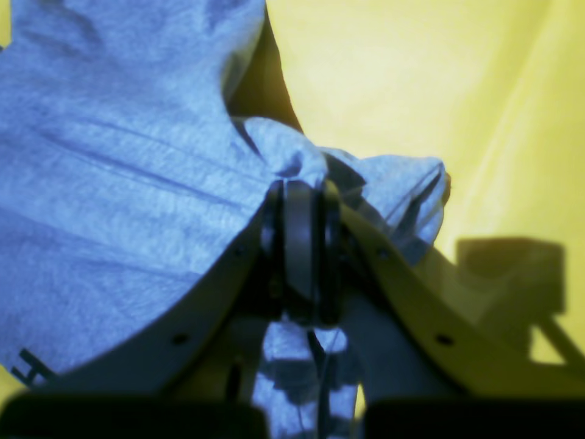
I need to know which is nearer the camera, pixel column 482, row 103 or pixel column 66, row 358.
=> Pixel column 482, row 103, I think.
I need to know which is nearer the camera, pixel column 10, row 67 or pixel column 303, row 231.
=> Pixel column 303, row 231, I think.
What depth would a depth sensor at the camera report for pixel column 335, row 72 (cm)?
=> Around 16.8 centimeters.
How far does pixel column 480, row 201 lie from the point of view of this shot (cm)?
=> About 15.3 centimeters.
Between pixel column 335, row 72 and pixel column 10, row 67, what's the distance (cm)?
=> Somewhere around 18.6 centimeters.
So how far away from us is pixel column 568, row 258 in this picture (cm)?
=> It's roughly 14.4 centimeters from the lens.
